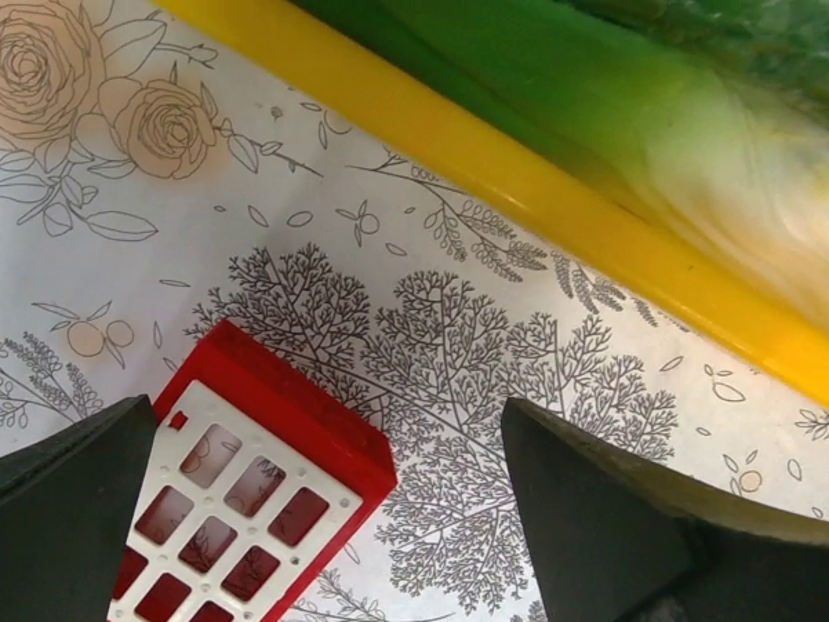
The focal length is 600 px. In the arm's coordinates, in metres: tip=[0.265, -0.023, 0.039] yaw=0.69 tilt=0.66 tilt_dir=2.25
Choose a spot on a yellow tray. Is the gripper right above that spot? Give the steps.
Yellow tray: pixel (264, 28)
Spot straight below the gripper: (325, 388)
Gap right in the picture: about -0.011 m
Gap up in the picture: about 0.081 m
Picture right, in the arm's axes = (cos(yaw), sin(yaw)) = (cos(0.69), sin(0.69)) = (0.771, 0.637)
Picture up, in the arm's axes = (-sin(yaw), cos(yaw)) = (-0.637, 0.771)
Move = gap right * picture right + gap up * picture up = -0.011 * (0.771, 0.637) + 0.081 * (-0.637, 0.771) = (-0.060, 0.055) m
Target = tip + move = (0.265, -0.023) + (-0.060, 0.055) = (0.205, 0.032) m
Length of the move = sqrt((-0.060)^2 + 0.055^2) = 0.081 m
Lined up (within 0.02 m)? 0.081 >= 0.02, so no
